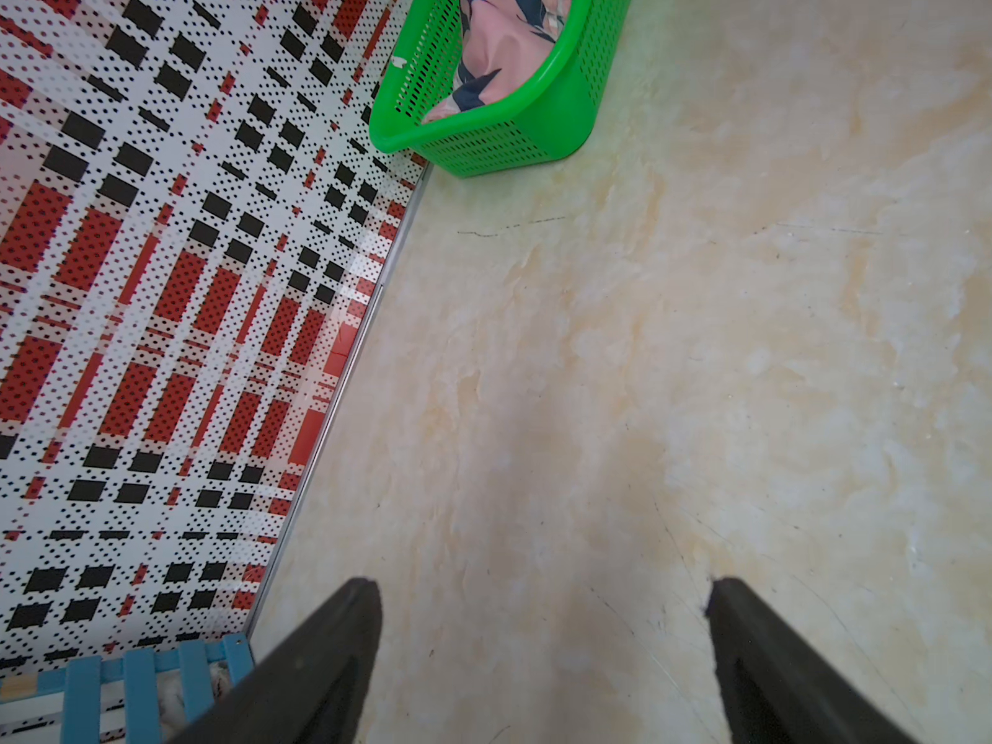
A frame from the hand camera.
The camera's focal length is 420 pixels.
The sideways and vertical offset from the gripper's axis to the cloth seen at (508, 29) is 25 millimeters to the left and 174 millimeters up.
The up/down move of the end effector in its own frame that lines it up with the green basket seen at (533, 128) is 99 millimeters up.
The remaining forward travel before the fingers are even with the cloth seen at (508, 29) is 405 millimeters.
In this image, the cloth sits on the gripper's left.
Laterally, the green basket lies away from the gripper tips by 2 millimeters to the left.
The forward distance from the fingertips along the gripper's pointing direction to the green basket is 354 millimeters.
